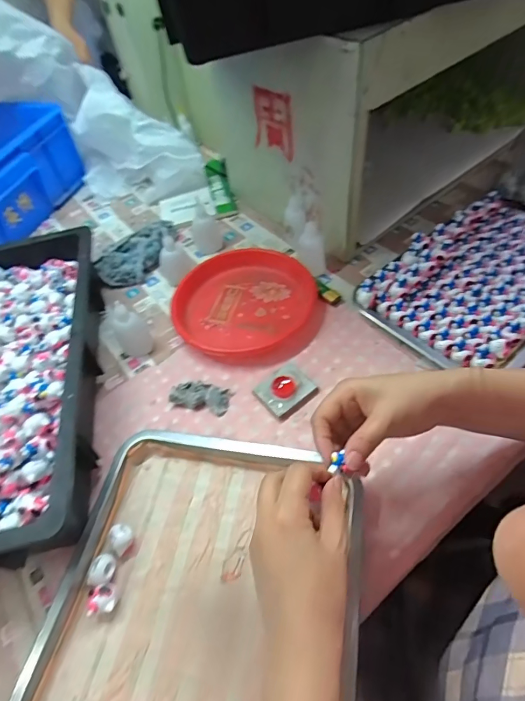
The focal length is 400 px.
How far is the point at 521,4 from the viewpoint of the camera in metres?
0.419

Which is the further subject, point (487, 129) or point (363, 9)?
point (487, 129)

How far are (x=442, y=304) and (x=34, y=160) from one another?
0.712 m

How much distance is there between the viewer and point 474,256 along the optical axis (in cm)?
54.2

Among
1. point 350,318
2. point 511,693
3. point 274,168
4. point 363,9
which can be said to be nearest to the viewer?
point 511,693

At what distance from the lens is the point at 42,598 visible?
379mm

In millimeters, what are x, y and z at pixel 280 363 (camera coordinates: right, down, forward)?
(22, 16, 507)

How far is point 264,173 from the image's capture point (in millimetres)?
642

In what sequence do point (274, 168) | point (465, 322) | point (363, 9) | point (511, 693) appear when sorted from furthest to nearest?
point (274, 168) → point (465, 322) → point (363, 9) → point (511, 693)

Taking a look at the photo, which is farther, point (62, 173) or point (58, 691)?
point (62, 173)

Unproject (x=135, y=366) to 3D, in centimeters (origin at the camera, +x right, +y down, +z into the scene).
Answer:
(-17.1, 2.2, 53.5)

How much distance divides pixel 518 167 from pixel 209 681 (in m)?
0.764

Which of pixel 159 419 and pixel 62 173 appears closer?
pixel 159 419

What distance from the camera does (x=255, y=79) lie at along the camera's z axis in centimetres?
50.9

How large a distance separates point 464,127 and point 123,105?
0.600 m

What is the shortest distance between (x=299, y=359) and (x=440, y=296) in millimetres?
192

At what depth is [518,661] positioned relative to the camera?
251 mm

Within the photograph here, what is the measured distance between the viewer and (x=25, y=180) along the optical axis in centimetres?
69.5

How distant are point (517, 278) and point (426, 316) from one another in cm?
13.0

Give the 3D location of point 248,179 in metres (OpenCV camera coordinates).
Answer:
(-0.025, -0.292, 0.687)

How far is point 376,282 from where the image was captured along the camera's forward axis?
51.6 cm

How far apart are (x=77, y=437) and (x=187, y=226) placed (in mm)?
413

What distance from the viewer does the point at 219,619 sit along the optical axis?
35.3 cm
